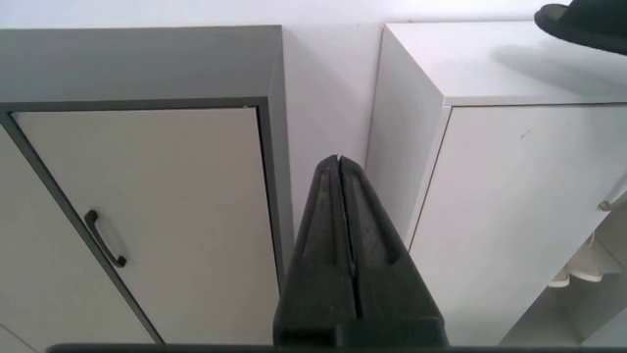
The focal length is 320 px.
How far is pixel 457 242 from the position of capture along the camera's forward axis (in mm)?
450

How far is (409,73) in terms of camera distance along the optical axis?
1.343 ft

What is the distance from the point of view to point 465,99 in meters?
0.31

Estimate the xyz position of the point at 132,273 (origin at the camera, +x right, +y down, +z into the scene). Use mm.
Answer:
(-265, 137, 489)

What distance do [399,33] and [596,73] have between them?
240 mm

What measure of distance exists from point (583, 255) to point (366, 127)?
509 millimetres

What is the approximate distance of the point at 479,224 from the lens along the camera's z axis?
0.42 meters

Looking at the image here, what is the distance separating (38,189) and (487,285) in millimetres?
640

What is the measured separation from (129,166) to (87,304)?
34.8 centimetres

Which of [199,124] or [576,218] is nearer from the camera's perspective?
[199,124]

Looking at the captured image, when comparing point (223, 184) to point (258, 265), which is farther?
point (258, 265)

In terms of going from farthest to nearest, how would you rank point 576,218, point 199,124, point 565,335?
point 565,335 → point 576,218 → point 199,124

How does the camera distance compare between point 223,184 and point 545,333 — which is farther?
point 545,333

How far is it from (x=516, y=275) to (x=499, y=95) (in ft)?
1.10

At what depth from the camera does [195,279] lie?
1.640 ft

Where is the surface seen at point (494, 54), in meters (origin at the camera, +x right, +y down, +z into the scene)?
(0.226, -0.156, 0.397)

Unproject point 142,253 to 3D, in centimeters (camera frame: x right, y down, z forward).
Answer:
(-23.4, 10.0, 45.6)

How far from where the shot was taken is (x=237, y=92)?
313mm

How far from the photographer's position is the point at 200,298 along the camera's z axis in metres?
0.54

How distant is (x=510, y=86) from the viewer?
321 millimetres

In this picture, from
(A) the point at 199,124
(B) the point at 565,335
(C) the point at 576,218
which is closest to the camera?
(A) the point at 199,124

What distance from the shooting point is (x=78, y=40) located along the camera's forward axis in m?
0.47

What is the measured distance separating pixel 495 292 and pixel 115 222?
586mm
